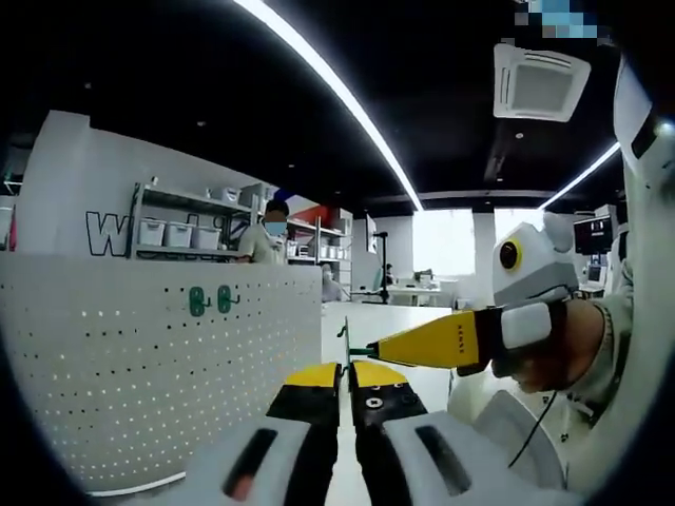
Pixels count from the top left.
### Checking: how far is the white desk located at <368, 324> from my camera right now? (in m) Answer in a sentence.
I'd estimate 1.388m.

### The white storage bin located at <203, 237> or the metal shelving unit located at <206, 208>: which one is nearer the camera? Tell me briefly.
The white storage bin, it seems.

